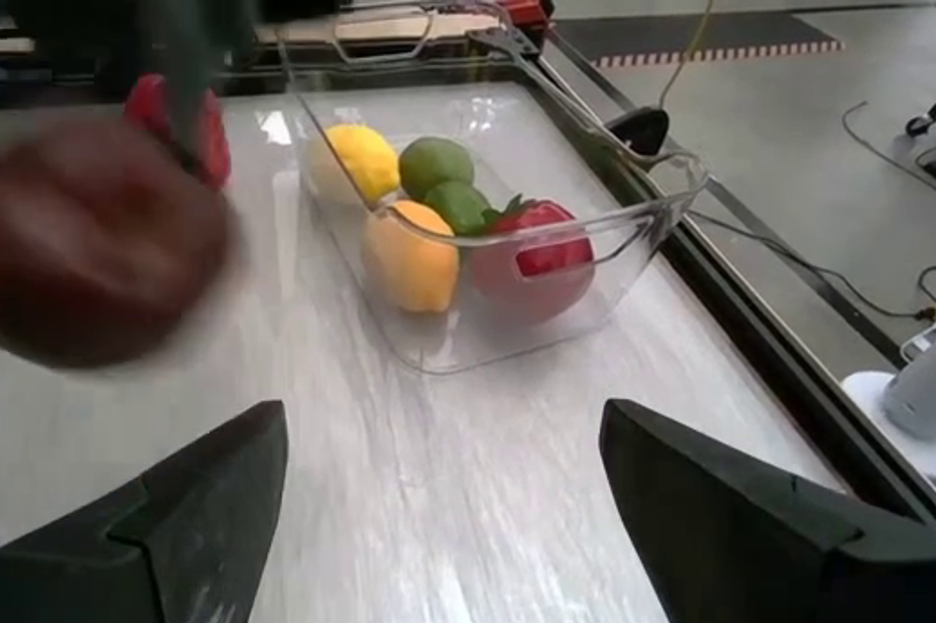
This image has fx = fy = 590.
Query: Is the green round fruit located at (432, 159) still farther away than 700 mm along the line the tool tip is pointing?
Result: no
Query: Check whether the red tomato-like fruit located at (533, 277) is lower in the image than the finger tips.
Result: no
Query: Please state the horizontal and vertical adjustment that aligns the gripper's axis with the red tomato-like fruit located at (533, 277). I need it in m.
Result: 0.062 m right, 0.022 m down
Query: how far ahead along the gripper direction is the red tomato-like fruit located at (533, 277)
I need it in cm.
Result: about 18.6 cm
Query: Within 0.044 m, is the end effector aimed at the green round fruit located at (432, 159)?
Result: yes
